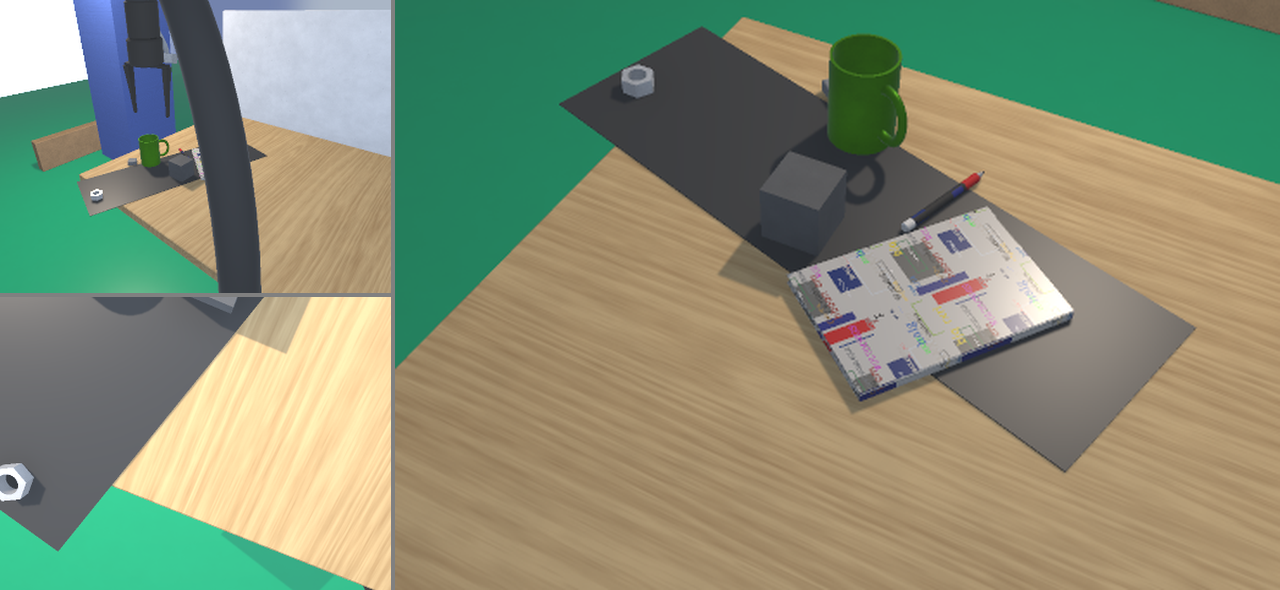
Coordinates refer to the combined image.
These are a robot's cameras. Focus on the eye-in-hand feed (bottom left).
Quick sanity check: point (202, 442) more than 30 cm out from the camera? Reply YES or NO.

YES.

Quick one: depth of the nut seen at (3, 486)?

40.8 cm.

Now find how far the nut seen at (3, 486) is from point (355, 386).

35.4 cm.

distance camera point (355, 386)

37.3 cm.

